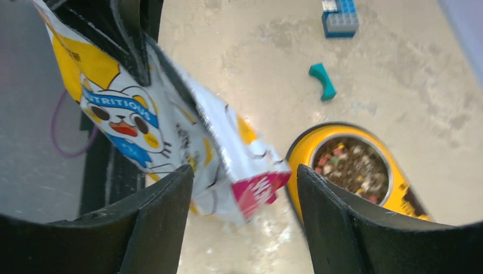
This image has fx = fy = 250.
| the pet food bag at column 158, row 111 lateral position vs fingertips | left 8 centimeters |
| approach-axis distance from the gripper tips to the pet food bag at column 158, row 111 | 10 centimeters |
